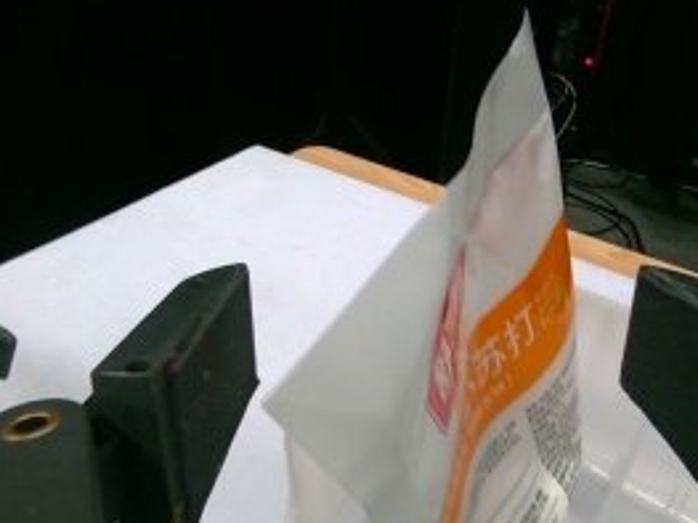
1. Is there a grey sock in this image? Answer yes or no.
No
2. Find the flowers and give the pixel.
I can't spot any flowers.
3. Find a snack packet. Give the pixel, then the depth in centimetres.
x=492, y=362, 16.7 cm
